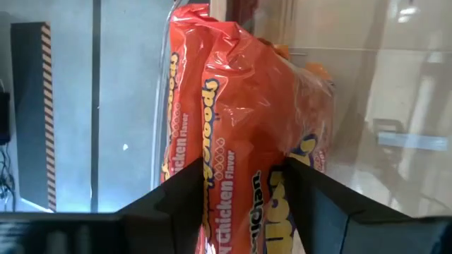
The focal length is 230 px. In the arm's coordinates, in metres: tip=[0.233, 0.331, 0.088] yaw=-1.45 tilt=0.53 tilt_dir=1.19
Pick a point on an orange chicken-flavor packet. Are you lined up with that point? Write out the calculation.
Orange chicken-flavor packet: at (240, 141)
Going straight down, the gripper lands at: (248, 168)
Error right in the image ≈ 0.008 m (measured parallel to the ground, though from here the point appears left of the landing spot)
Error up in the image ≈ 0.018 m
Image right, in the arm's axes = (cos(yaw), sin(yaw)) = (cos(-1.45), sin(-1.45)) = (0.121, -0.993)
Image up, in the arm's axes = (-sin(yaw), cos(yaw)) = (0.993, 0.121)
Move = error right × image right + error up × image up = 0.008 × (0.121, -0.993) + 0.018 × (0.993, 0.121) = (0.019, -0.006) m
Goal = tip + move = (0.233, 0.331) + (0.019, -0.006) = (0.252, 0.325) m
Length of the move = √(0.019² + (-0.006)²) = 0.01992 m
Lined up (within 0.02 m)? 0.01992 < 0.02, so yes
